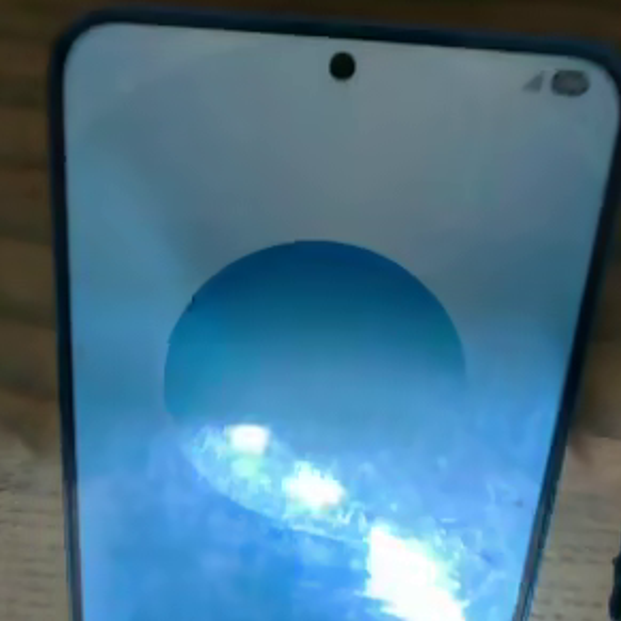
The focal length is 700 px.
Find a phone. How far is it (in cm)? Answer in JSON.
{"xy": [333, 182], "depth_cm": 9.1}
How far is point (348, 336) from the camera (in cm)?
9.7
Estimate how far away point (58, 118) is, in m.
0.091
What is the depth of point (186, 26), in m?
0.086
